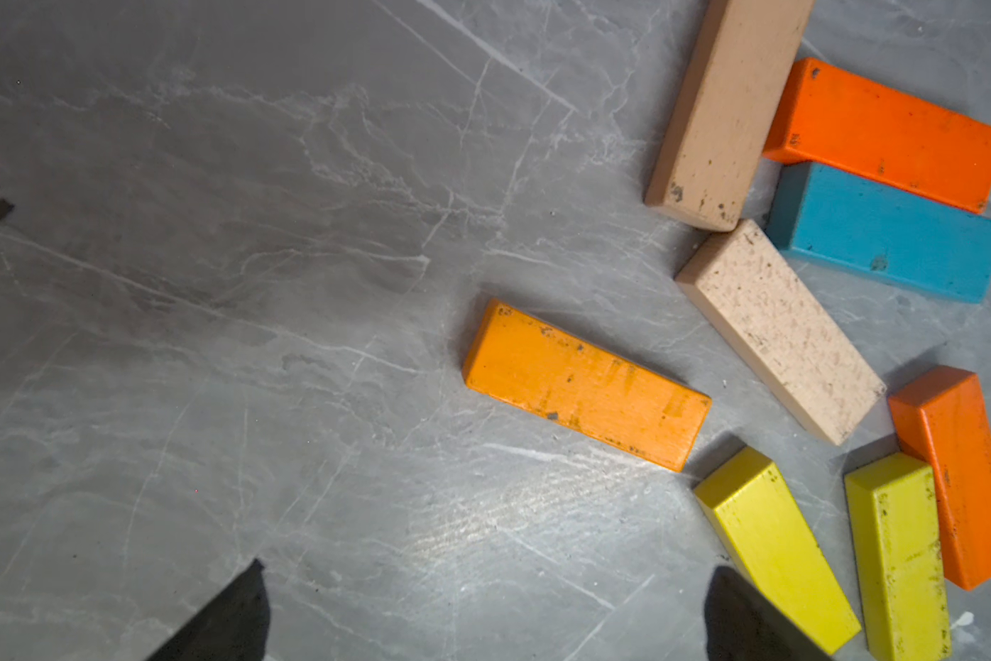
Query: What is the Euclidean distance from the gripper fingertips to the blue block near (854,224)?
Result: approx 17.0 cm
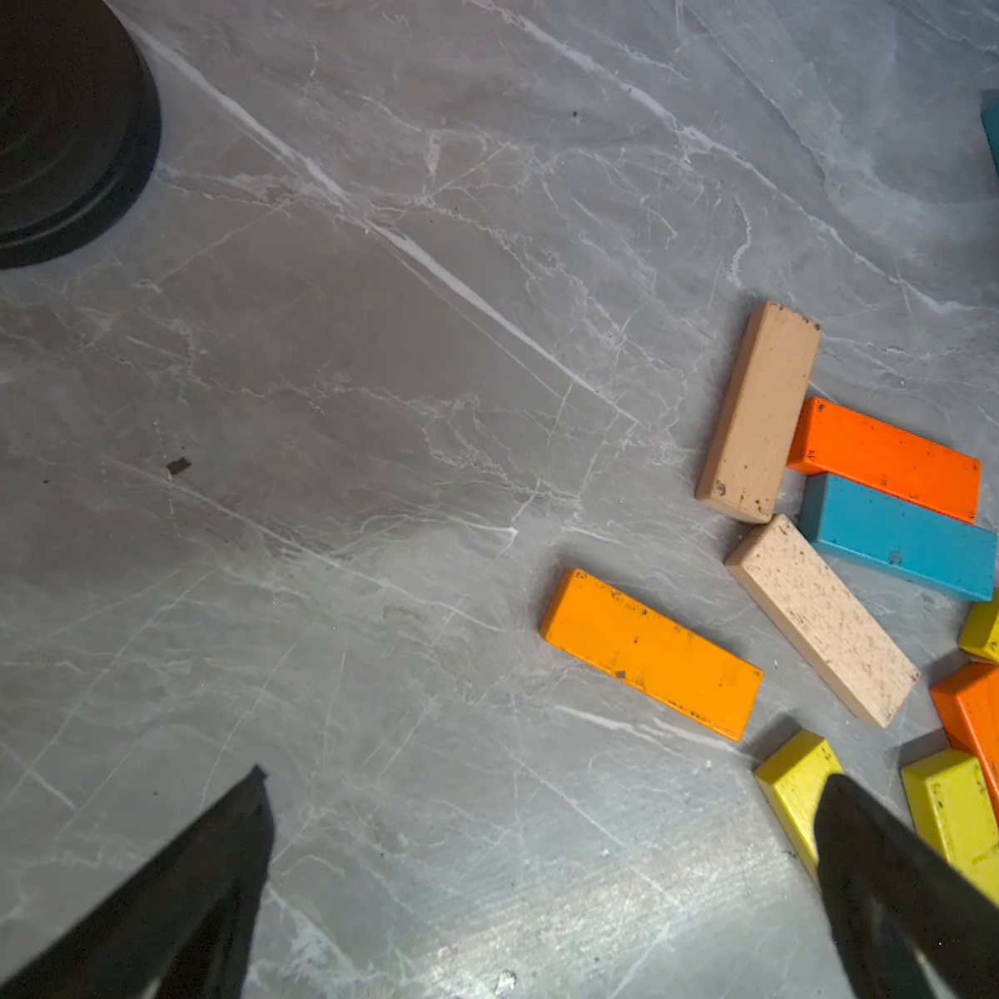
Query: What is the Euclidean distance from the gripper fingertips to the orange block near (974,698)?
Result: approx 23.4 cm
